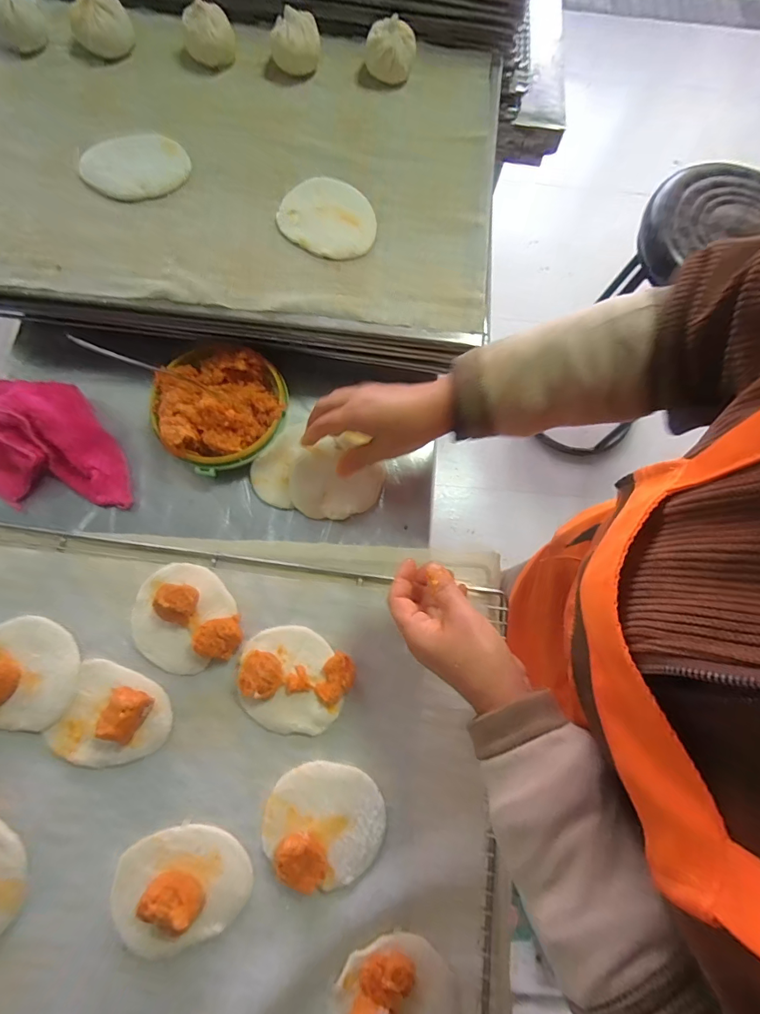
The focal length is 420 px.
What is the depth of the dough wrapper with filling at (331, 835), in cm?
35.1
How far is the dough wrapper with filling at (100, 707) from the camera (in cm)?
36.4
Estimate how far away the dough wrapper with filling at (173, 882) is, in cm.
33.3
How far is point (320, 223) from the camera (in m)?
0.44
